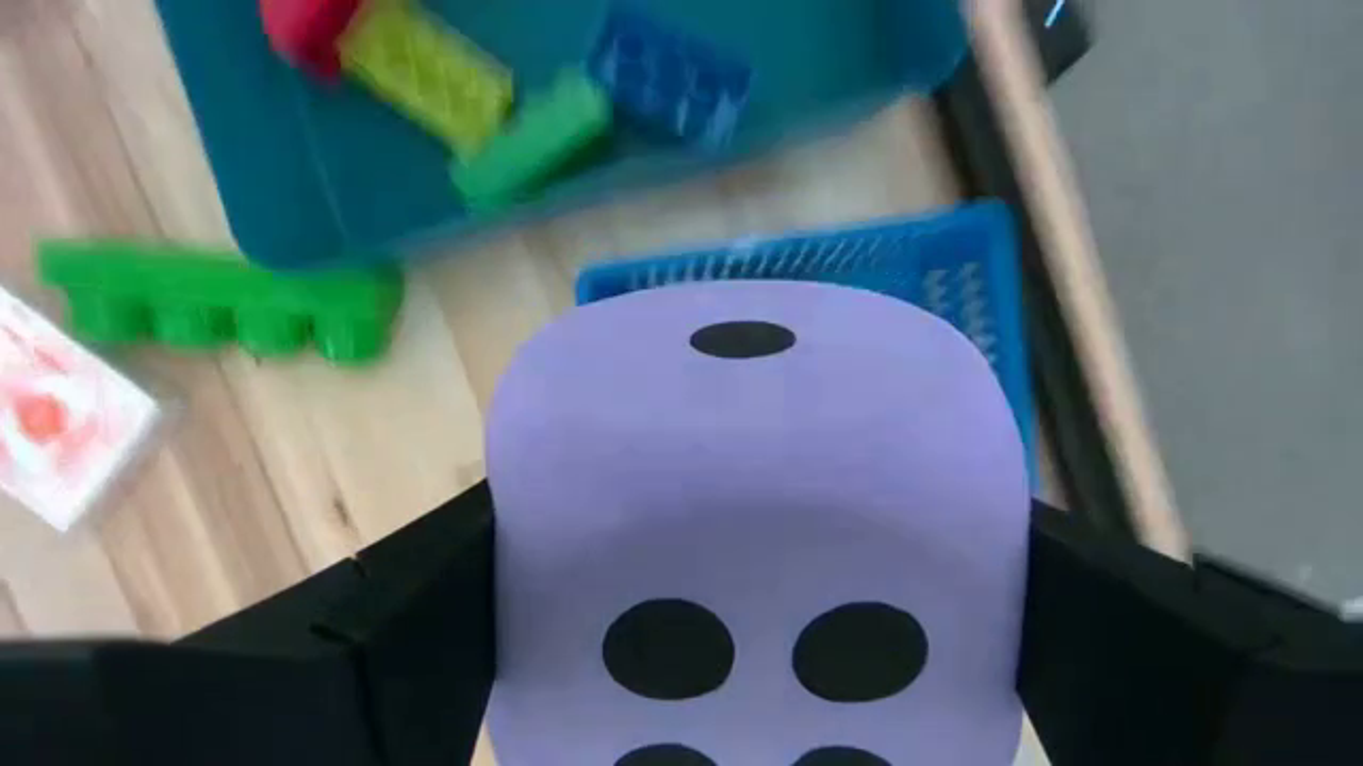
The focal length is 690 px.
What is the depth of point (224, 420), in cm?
29.7
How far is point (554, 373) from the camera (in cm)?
9.1
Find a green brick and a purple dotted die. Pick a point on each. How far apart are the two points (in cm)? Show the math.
Green brick: pixel (561, 124), depth ~ 25.9 cm
Purple dotted die: pixel (759, 464), depth ~ 7.9 cm
Difference across the image ~ 12.0 cm
Depth difference = 25.9 - 7.9 = 18.0 cm
Total distance = sqrt(difference across the image**2 + depth difference**2) = sqrt(12.0**2 + 18.0**2) = 21.6 cm
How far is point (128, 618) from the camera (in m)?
0.30
